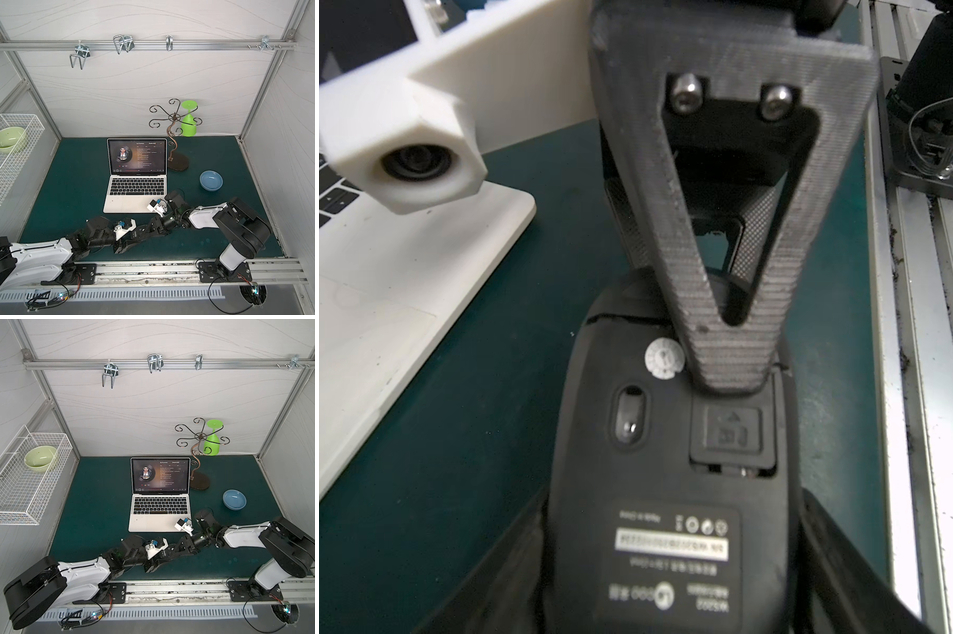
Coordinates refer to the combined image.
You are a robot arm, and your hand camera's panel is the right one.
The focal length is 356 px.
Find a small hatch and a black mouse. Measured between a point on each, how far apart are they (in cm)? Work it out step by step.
Small hatch: pixel (732, 432), depth ≈ 7.9 cm
Black mouse: pixel (665, 493), depth ≈ 7.4 cm
Gap in the image plane ≈ 1.8 cm
Depth gap = 7.9 - 7.4 = 0.5 cm
Distance = √(gap in the image plane² + depth gap²) = √(1.8² + 0.5²) = 1.9 cm
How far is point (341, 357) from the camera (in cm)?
14.7
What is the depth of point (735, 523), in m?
0.07
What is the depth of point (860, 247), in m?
0.22
